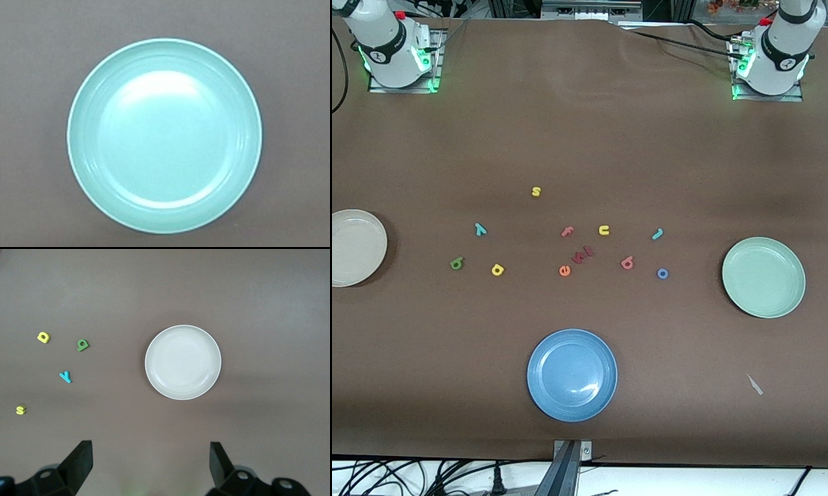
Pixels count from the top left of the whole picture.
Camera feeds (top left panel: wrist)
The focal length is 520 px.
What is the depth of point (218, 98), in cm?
53.7
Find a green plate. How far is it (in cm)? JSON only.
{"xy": [165, 135], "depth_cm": 54.6}
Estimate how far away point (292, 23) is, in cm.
53.3
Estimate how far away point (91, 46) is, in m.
0.539
